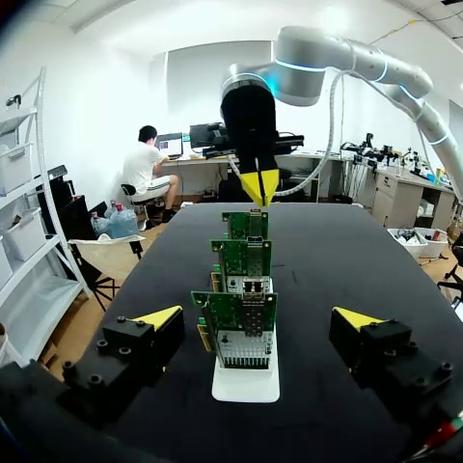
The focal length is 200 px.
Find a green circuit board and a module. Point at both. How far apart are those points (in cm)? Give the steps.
Green circuit board: pixel (243, 224), depth ≈ 28.3 cm
Module: pixel (239, 309), depth ≈ 14.9 cm
Gap across the image ≈ 7.3 cm
Depth gap = 28.3 − 14.9 = 13.4 cm
Distance = √(gap across the image² + depth gap²) = √(7.3² + 13.4²) = 15.3 cm
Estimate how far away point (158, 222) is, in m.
2.350
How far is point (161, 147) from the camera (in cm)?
255.1
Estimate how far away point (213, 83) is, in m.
2.321
